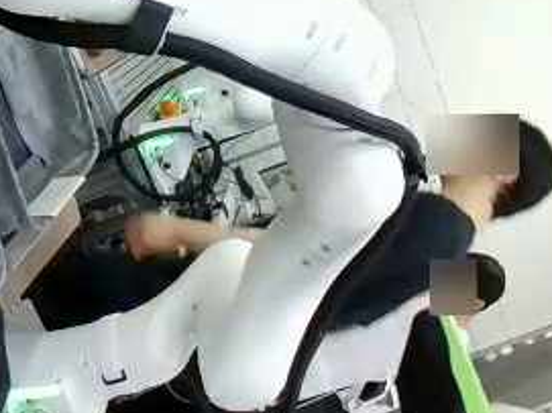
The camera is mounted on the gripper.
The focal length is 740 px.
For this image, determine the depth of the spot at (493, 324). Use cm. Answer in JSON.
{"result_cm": 357.4}
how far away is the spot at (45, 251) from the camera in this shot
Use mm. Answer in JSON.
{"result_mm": 946}
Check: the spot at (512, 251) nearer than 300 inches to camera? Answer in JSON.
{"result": true}
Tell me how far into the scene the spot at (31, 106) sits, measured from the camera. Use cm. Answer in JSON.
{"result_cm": 96.3}
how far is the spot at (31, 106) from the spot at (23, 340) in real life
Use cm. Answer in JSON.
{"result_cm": 33.4}
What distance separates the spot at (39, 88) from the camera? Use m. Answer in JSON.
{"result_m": 0.964}
